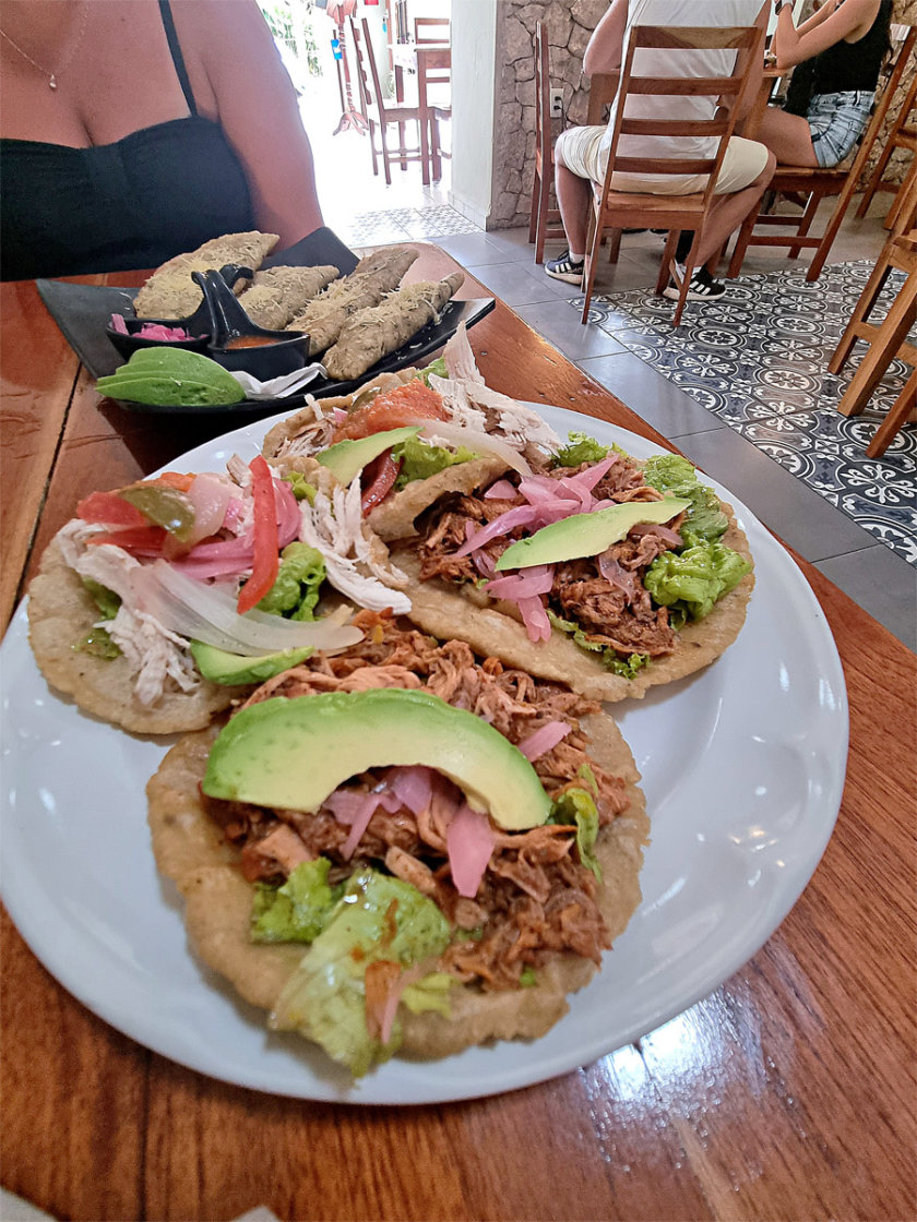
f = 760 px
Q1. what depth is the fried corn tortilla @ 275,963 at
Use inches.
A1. 7.2

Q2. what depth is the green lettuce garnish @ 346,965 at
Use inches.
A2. 7.1

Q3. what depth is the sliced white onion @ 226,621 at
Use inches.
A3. 10.3

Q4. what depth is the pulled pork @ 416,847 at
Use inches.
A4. 8.3

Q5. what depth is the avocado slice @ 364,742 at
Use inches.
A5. 8.2

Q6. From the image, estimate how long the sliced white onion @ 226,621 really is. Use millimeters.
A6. 78

